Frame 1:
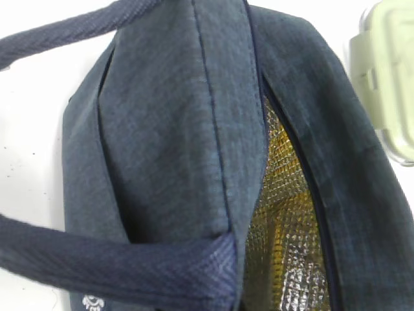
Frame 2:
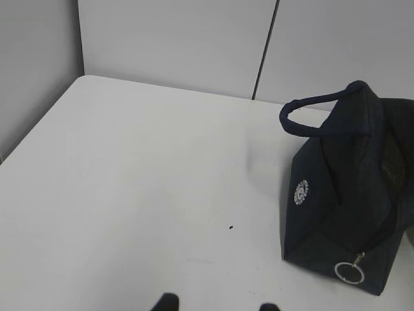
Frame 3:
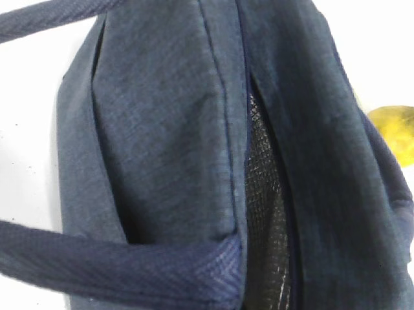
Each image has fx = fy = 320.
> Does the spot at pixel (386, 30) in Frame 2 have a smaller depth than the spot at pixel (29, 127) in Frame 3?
No
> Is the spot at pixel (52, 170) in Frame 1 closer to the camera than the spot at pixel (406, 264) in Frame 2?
Yes
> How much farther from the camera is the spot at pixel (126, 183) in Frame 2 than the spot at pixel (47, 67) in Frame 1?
12.2 centimeters
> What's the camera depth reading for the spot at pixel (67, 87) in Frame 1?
30.8 centimeters
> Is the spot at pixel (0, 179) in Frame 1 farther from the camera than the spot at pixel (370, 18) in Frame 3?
No
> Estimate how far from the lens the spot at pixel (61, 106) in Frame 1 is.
30.2 centimeters
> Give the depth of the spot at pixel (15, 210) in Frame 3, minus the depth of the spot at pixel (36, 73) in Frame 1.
-4.3 centimeters
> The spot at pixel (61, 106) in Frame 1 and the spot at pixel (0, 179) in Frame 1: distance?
8.1 centimeters
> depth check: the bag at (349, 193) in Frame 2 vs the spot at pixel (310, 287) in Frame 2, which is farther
The spot at pixel (310, 287) in Frame 2
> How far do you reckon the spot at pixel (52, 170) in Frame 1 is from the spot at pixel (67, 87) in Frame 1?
8.1 centimeters
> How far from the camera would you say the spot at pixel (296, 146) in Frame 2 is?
50.1 centimeters
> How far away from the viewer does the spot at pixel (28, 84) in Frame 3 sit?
27.9 centimeters
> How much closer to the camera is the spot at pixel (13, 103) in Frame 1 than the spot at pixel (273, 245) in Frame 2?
9.8 centimeters
